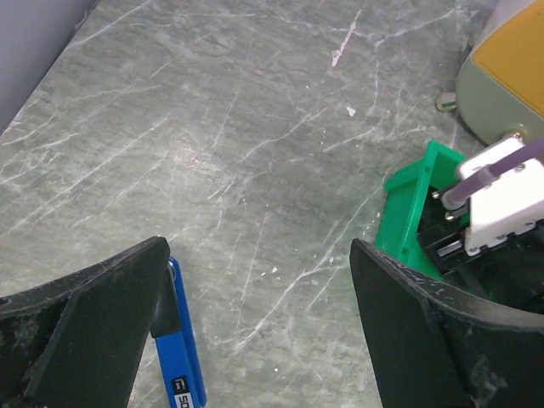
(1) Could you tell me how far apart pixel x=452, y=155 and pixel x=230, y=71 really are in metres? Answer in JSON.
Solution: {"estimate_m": 0.268}
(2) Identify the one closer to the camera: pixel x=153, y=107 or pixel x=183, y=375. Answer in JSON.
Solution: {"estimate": "pixel x=183, y=375"}
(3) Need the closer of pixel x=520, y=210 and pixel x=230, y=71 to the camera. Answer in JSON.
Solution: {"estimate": "pixel x=520, y=210"}
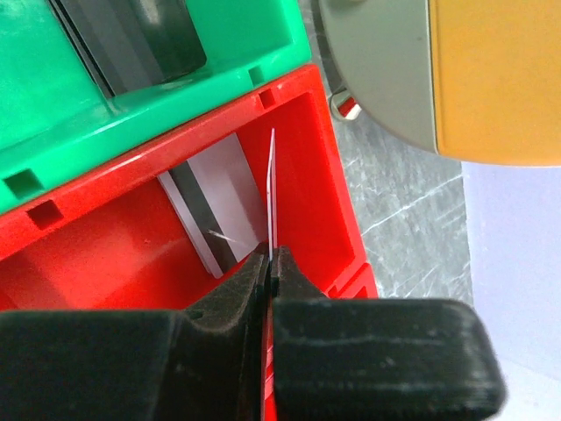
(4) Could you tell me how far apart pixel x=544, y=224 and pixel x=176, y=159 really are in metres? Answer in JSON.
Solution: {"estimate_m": 0.513}
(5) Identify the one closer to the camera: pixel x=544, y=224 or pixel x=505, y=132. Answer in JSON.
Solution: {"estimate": "pixel x=505, y=132"}
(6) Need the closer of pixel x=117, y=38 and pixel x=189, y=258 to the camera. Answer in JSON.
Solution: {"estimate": "pixel x=117, y=38"}
